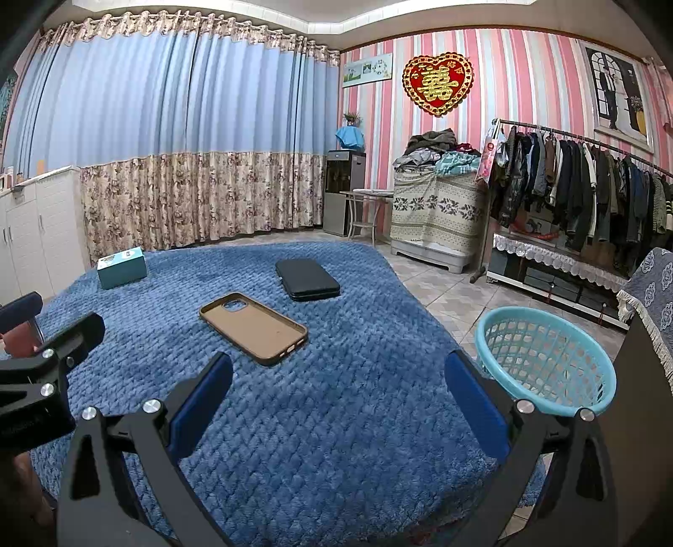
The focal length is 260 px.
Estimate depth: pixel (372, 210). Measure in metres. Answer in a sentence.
From the lens, pixel (372, 210) is about 2.90 m away.
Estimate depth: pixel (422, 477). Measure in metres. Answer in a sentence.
From the lens, pixel (422, 477) is about 0.14 m away.
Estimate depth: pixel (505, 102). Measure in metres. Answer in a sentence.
From the lens, pixel (505, 102) is about 1.64 m away.
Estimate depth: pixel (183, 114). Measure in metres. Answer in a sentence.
From the lens, pixel (183, 114) is about 1.79 m away.
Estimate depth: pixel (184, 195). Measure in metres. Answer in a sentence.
From the lens, pixel (184, 195) is about 2.10 m away.
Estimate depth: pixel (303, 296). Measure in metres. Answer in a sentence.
From the lens, pixel (303, 296) is about 0.39 m away.
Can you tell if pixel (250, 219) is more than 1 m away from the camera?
yes
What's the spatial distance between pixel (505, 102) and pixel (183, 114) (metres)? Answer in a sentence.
distance from pixel (505, 102) to pixel (183, 114) is roughly 3.08 m
